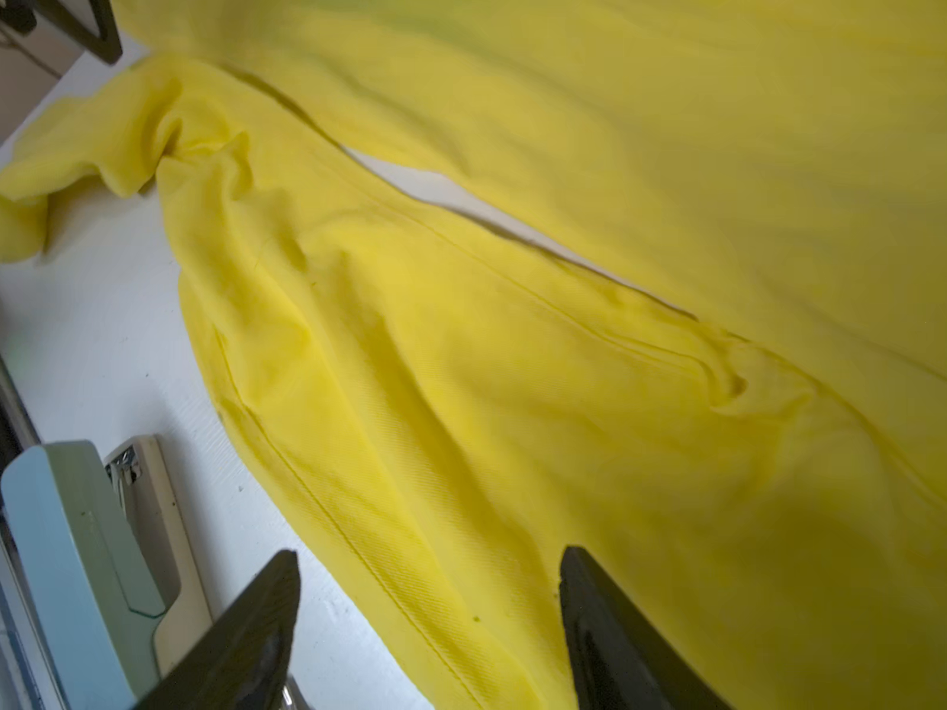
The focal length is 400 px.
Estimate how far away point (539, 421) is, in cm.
19.5
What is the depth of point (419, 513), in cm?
18.9
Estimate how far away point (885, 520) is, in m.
0.150
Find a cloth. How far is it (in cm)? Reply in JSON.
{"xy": [476, 410], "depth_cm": 20.4}
